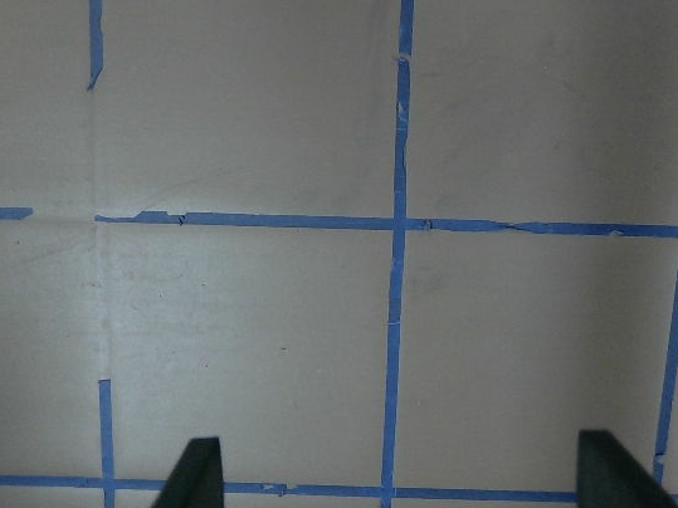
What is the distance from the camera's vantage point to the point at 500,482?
51.8 centimetres

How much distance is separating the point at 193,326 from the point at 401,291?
0.179 meters

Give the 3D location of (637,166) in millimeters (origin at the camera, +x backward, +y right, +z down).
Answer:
(-463, 242, -71)

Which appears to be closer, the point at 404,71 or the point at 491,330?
the point at 404,71

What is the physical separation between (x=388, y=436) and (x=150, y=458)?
0.210m

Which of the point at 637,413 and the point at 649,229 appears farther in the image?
the point at 637,413

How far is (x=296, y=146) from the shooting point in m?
0.469

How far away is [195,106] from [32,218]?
0.543 ft

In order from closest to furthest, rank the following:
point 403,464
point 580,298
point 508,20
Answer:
point 508,20 → point 580,298 → point 403,464

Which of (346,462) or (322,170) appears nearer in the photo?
(322,170)

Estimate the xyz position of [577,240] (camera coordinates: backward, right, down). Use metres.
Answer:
(-0.476, 0.198, -0.011)

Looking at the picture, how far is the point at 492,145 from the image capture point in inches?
18.25

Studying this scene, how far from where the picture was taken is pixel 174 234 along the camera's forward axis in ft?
1.593

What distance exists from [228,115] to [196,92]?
0.030 m

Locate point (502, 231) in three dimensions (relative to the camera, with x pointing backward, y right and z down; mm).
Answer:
(-476, 135, -18)

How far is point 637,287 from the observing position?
1.580 ft

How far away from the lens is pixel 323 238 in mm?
482

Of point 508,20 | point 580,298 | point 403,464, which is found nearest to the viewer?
point 508,20

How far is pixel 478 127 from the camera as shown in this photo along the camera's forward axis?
1.514 feet

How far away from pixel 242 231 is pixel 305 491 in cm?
23.8

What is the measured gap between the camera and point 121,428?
519 mm

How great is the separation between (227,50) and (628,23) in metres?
0.316

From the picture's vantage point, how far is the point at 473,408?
506 millimetres
